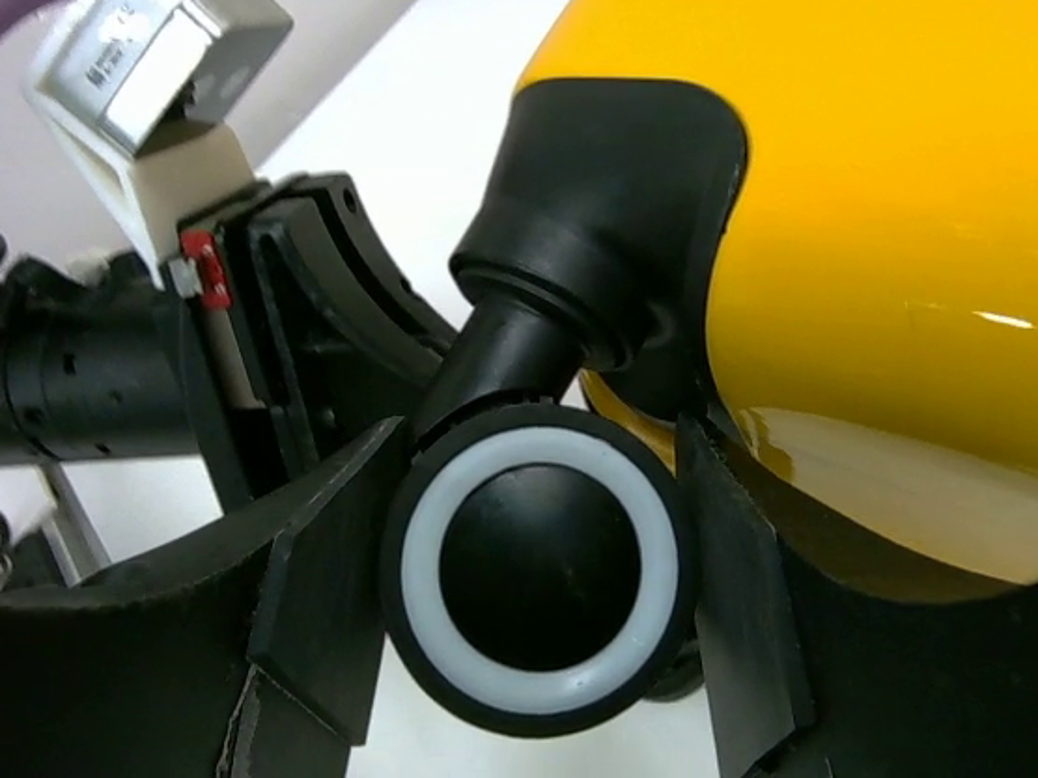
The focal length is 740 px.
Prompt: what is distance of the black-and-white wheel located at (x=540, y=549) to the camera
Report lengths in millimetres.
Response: The range from the camera to the black-and-white wheel located at (x=540, y=549) is 115 millimetres.

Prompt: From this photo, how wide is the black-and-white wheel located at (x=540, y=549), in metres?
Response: A grasp on the black-and-white wheel located at (x=540, y=549) requires a jaw opening of about 0.049 metres.

